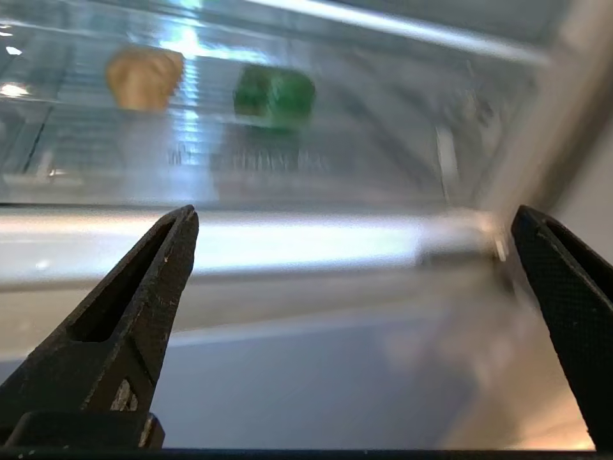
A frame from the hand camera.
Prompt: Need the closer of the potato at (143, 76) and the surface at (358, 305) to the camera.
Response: The potato at (143, 76).

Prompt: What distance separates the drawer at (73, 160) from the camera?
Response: 281 millimeters.

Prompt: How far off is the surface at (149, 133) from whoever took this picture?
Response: 286 millimeters.

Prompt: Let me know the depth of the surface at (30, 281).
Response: 290 millimeters.

